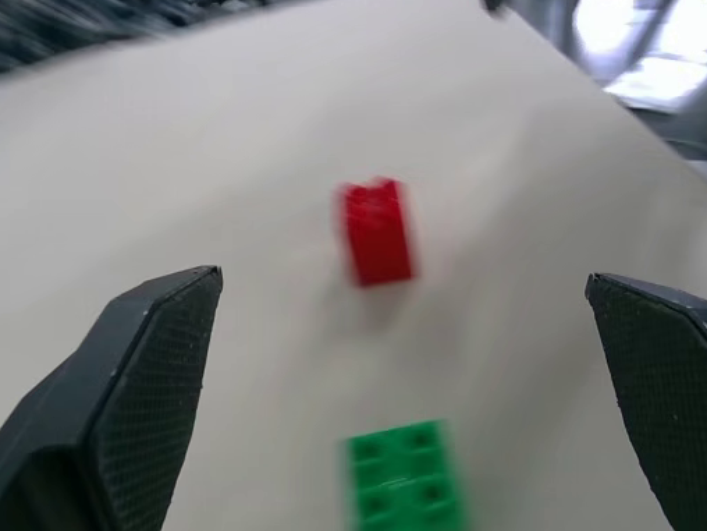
> Determine the distance from the green cube at (404, 502) to the red cube at (377, 233).
A: 70 mm
B: 133 mm
C: 37 mm
B
> Depth of the red cube at (377, 233) from the viewer?
A: 257 mm
B: 369 mm
A
> What's the camera depth reading for the green cube at (404, 502)?
A: 56 mm
B: 34 mm
C: 92 mm
D: 150 mm
D
